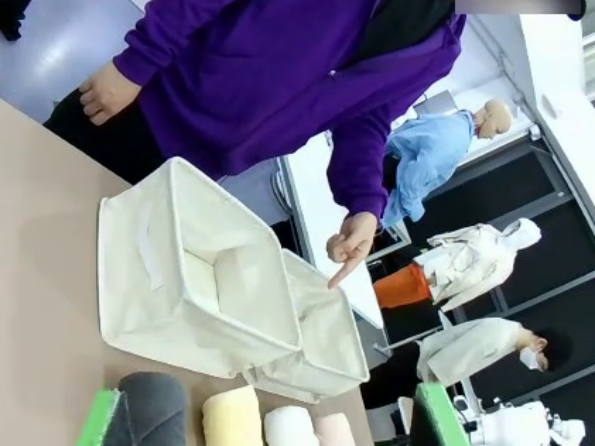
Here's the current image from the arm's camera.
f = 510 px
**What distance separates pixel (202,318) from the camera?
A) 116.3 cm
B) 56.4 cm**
B

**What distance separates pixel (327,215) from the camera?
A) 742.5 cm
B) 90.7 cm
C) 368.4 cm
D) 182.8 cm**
D

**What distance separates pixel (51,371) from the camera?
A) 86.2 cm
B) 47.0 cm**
B

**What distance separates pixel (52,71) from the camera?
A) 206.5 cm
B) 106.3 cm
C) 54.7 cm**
A

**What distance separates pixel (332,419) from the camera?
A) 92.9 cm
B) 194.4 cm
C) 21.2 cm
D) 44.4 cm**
A

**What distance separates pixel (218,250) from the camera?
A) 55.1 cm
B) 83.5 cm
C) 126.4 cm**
B

